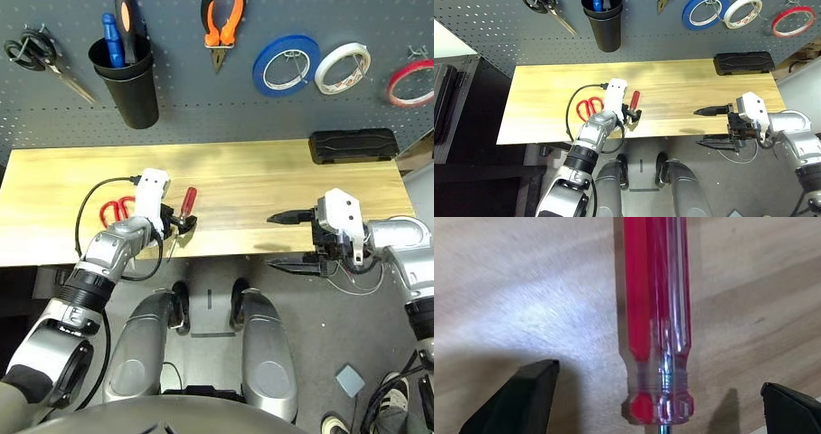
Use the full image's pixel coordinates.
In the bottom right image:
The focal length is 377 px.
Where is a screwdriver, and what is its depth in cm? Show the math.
Location: (656, 341)
Edge pixels: (628, 333), (690, 331)
Size in pixels = sqrt((690 - 628)**2 + (333 - 331)**2) = 62 px
True size ~ 2.0 cm
Distance from the camera = focal length * true size / size in pixels = 377 * 2.0 / 62 = 12.2 cm
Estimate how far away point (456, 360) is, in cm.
11.5
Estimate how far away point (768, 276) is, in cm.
14.2
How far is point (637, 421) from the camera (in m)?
0.127
